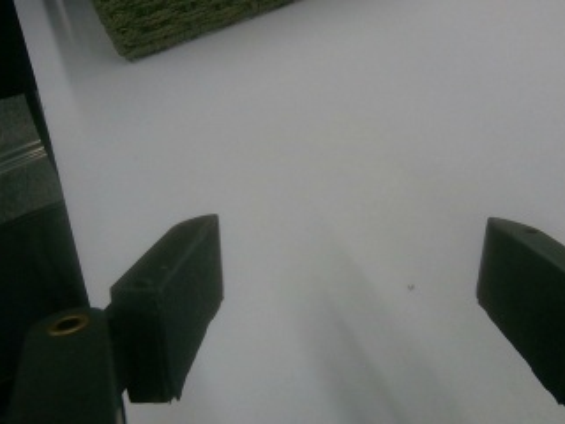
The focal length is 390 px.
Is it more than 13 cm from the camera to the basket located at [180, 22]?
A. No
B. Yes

B. Yes

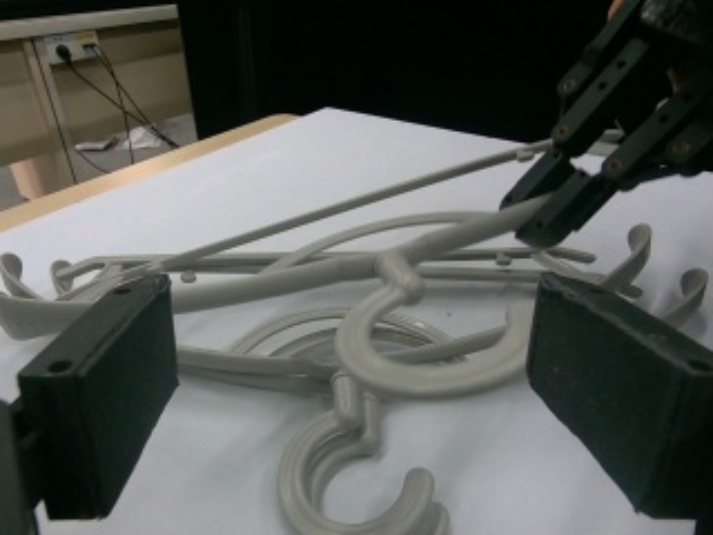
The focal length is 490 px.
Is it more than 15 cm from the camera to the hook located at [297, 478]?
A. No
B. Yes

B. Yes

